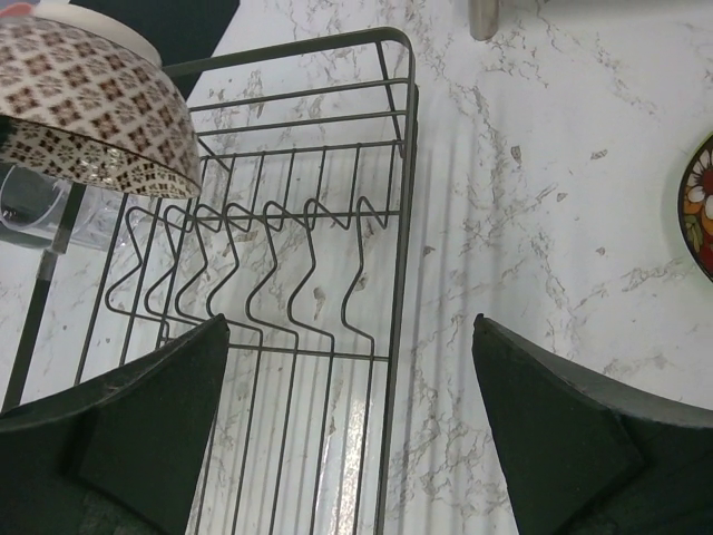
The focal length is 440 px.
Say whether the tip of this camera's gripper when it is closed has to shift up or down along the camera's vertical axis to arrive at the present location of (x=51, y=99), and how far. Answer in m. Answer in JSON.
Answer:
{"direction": "up", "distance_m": 0.080}

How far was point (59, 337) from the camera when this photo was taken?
44.1 centimetres

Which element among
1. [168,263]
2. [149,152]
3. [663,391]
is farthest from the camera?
[168,263]

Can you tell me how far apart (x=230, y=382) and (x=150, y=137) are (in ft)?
0.79

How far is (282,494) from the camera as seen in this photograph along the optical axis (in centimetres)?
32.0

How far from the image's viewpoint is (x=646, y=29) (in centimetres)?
32.4

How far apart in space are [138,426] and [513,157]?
31.7cm

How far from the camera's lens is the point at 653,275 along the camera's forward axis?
0.28 meters

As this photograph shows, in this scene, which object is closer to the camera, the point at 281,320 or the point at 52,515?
the point at 52,515

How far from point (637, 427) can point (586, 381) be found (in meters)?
0.03

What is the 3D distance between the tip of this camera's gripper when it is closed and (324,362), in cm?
19.7

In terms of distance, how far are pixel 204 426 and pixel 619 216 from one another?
0.960 feet

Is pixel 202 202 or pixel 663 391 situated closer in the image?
pixel 663 391

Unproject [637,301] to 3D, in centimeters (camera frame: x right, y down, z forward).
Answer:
(18.2, 2.1, 27.7)

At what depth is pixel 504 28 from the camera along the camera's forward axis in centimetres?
36.6

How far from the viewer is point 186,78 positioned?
0.48m

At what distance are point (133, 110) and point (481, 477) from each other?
0.28 metres

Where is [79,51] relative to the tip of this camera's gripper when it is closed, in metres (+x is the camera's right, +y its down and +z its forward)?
(-0.103, -0.104, 0.016)

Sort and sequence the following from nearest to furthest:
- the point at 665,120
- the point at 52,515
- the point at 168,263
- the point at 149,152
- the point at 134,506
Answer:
the point at 52,515
the point at 134,506
the point at 149,152
the point at 665,120
the point at 168,263

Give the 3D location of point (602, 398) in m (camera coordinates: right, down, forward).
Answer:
(0.046, 0.024, 0.081)

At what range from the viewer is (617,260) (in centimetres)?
28.8

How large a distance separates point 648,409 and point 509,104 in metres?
0.32

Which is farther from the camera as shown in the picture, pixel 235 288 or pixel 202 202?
pixel 202 202

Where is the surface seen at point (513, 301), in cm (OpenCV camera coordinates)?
(11.1, 2.3, 30.3)

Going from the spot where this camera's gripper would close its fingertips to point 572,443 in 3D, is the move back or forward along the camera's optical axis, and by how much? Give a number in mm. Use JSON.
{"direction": "back", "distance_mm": 66}

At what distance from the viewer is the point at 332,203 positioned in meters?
0.38

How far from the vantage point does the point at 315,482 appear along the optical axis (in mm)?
315
